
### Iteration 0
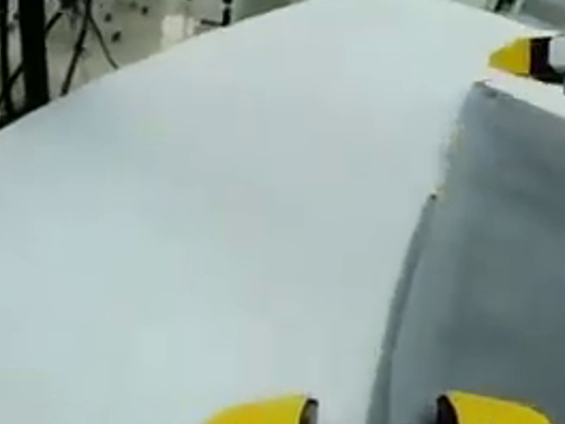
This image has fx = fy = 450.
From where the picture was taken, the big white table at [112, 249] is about 177 millimeters away.
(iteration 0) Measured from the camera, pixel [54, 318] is 146 millimeters away.
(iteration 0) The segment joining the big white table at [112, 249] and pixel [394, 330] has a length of 115 millimeters.

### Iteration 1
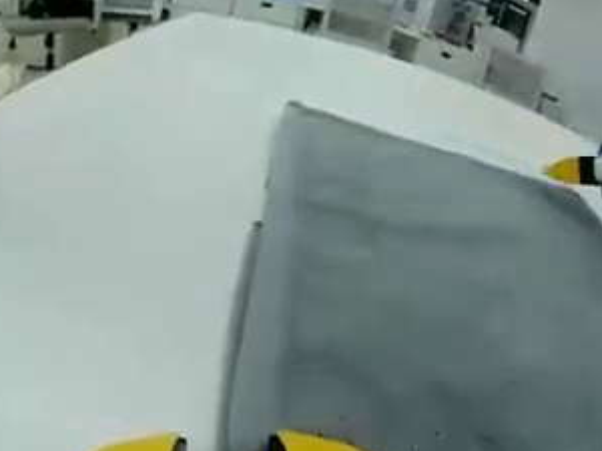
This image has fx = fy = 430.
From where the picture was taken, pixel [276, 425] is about 130 millimeters away.
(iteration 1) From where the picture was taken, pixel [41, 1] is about 1789 millimeters away.

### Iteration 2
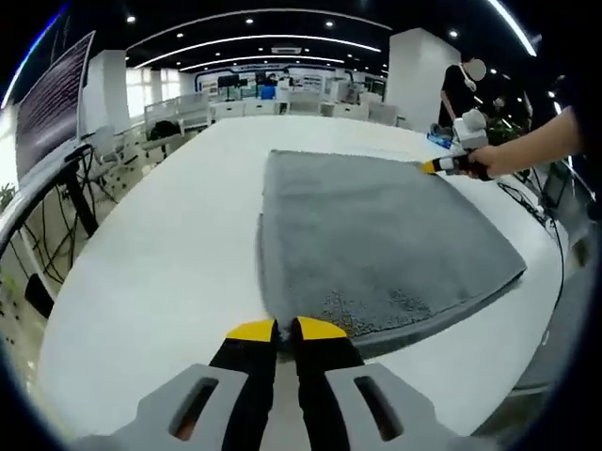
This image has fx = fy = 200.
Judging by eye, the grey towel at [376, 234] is 186 millimeters from the camera.
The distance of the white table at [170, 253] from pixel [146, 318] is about 72 millimeters.

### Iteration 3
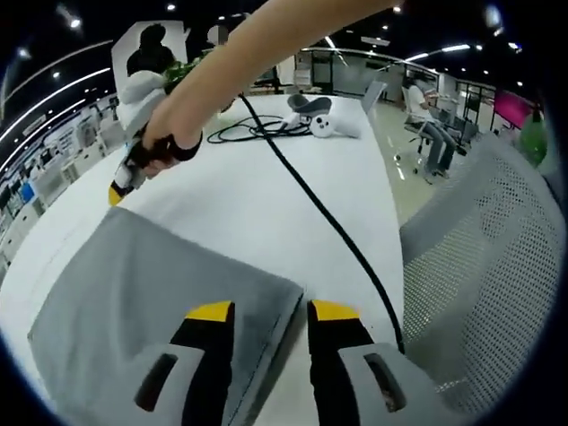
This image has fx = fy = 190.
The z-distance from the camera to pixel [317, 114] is 567 millimeters.
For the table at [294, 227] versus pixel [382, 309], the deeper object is the table at [294, 227].
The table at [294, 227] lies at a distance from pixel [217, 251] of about 91 millimeters.
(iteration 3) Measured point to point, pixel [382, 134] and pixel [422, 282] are 3700 millimeters apart.
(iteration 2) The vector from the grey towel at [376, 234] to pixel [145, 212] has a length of 296 millimeters.
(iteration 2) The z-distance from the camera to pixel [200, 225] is 205 millimeters.
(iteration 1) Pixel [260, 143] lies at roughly 329 millimeters from the camera.
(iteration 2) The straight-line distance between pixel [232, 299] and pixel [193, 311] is 33 millimeters.
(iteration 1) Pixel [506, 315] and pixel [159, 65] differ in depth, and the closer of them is pixel [506, 315].
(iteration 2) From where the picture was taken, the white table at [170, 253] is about 169 millimeters away.
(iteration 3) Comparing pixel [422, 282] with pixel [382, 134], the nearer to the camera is pixel [422, 282].
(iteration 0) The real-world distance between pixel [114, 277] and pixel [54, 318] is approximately 30 millimeters.
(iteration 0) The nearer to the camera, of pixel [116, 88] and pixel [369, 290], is pixel [369, 290].
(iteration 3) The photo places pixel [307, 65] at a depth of 4497 millimeters.
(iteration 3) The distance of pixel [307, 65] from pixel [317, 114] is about 5758 millimeters.
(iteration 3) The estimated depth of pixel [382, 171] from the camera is 321 millimeters.
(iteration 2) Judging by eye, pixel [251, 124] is 703 millimeters from the camera.
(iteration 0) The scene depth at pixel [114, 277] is 165 millimeters.
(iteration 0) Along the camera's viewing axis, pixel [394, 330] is 155 millimeters out.
